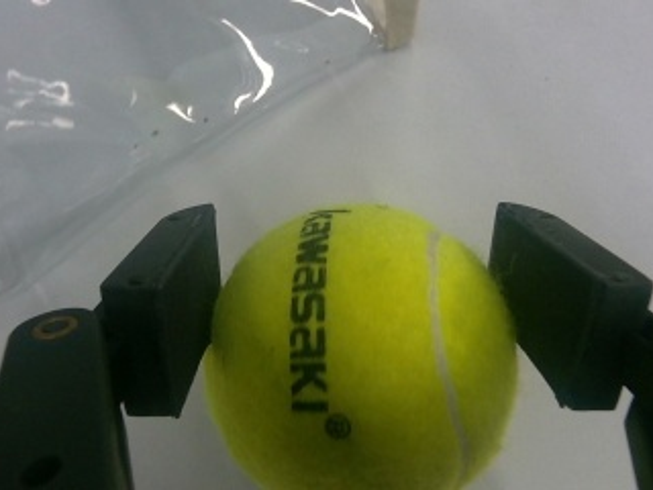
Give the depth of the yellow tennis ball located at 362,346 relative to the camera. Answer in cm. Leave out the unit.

7.2

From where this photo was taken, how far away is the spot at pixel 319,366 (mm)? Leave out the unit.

72

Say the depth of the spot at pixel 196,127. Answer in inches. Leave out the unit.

5.4

